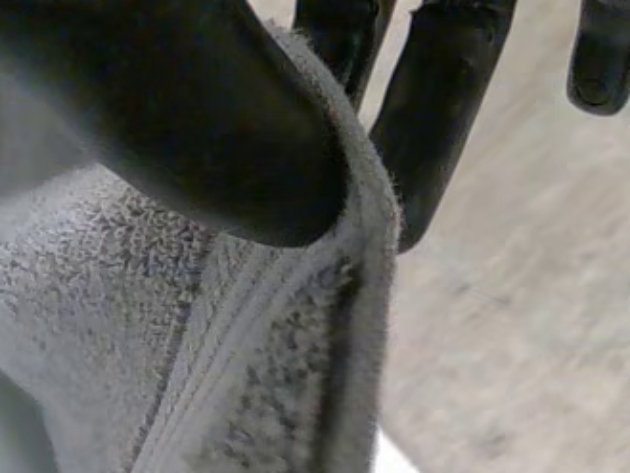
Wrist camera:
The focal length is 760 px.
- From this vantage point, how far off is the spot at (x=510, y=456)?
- 62.5 centimeters
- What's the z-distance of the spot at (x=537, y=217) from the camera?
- 63.4 centimeters
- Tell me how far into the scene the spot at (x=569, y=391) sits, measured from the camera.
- 60.5 centimeters
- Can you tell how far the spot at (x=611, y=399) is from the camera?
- 58.7 centimeters
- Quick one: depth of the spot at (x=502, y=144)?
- 65.6 centimeters
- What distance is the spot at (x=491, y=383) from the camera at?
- 64.0 centimeters
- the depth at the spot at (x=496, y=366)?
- 63.9 centimeters
